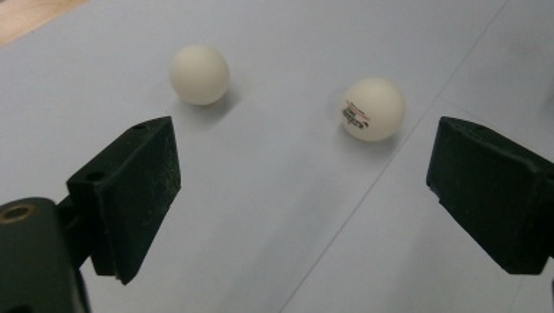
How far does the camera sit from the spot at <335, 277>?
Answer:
16 cm.
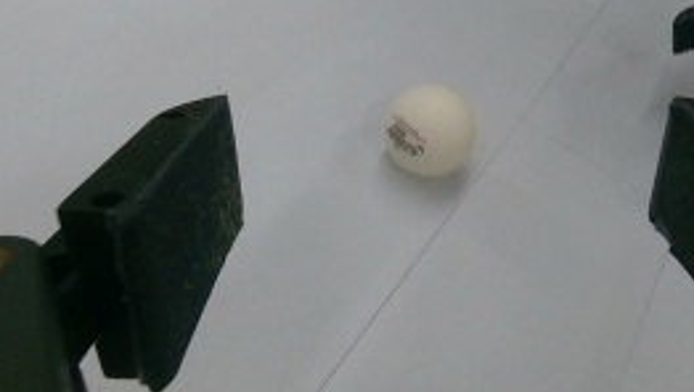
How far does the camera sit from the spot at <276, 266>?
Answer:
23 cm.
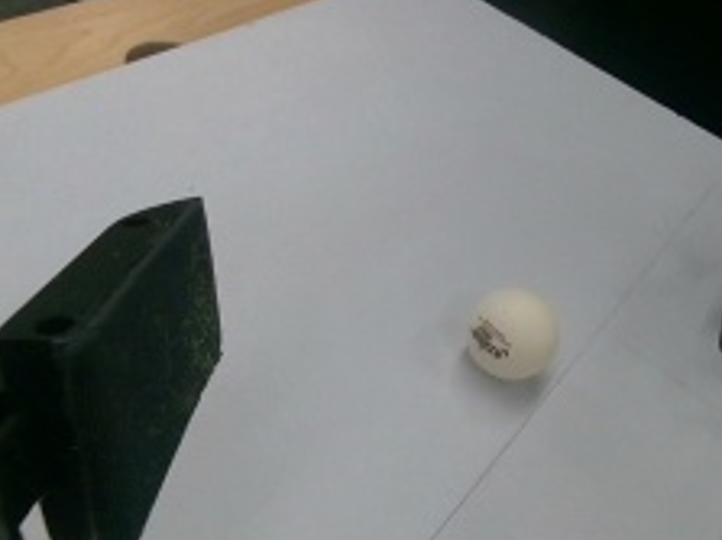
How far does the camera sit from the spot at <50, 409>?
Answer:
7 cm.
